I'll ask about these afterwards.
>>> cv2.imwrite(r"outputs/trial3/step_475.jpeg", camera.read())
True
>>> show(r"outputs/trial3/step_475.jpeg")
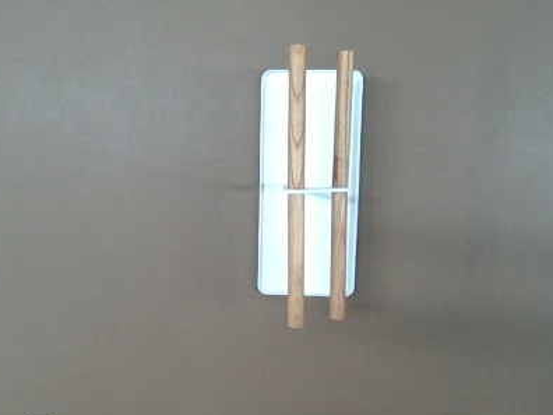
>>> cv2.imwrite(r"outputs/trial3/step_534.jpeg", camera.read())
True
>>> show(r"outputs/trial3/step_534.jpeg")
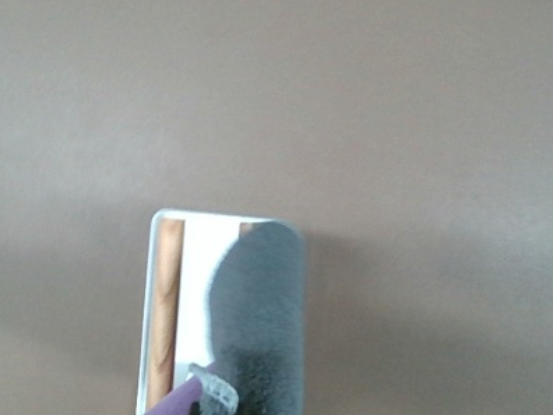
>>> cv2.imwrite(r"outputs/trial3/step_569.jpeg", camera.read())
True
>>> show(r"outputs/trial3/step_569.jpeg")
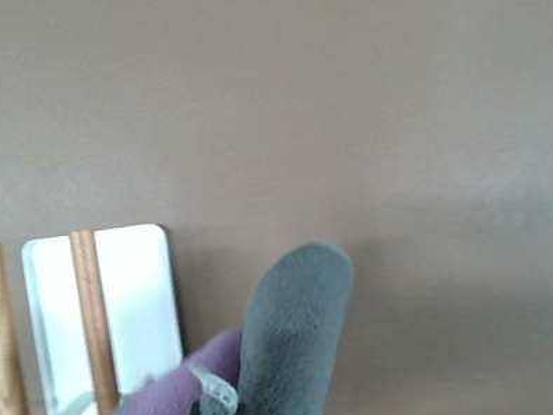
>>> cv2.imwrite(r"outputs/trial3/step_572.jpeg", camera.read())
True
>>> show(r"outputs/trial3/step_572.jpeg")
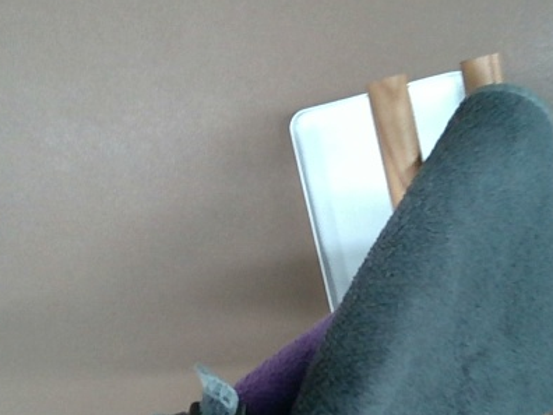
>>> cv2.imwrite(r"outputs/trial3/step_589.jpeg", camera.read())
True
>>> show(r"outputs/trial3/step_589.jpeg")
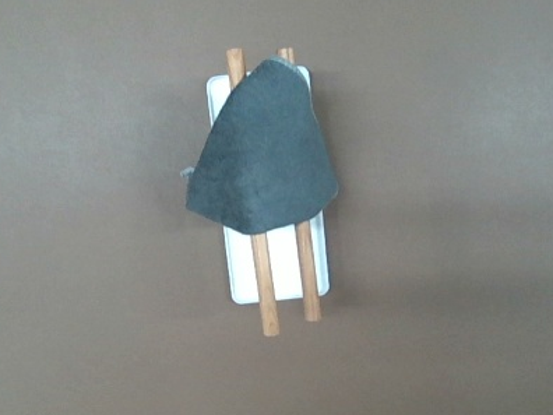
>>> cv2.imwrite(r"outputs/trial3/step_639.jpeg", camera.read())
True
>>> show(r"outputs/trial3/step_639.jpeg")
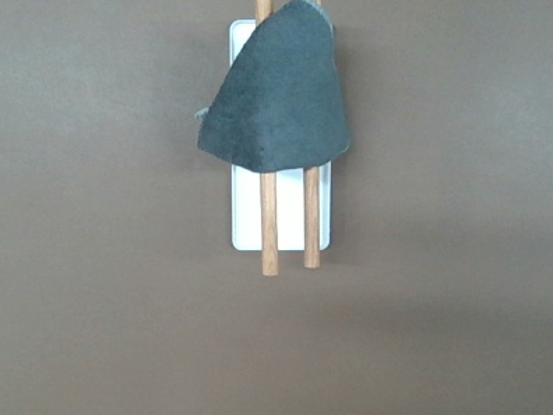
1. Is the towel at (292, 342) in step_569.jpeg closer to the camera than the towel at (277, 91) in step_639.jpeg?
yes
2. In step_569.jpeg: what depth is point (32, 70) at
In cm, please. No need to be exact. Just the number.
39
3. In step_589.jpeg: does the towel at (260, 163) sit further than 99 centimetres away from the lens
no
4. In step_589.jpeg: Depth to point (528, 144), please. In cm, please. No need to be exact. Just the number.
58
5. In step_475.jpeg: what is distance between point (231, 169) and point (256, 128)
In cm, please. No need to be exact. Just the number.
5
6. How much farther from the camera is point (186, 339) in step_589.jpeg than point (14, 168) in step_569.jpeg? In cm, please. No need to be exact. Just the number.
20
